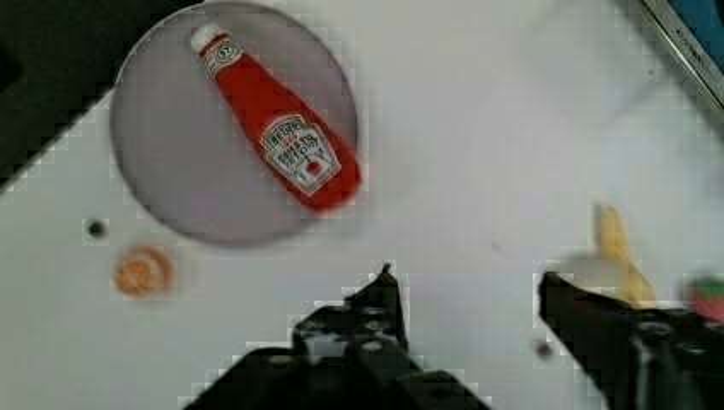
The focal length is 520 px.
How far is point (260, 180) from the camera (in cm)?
53.2
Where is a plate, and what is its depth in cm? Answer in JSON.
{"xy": [171, 171], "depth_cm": 52.9}
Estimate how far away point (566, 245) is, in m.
0.555
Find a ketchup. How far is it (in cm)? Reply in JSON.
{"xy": [279, 128], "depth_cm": 48.6}
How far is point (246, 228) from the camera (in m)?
0.535
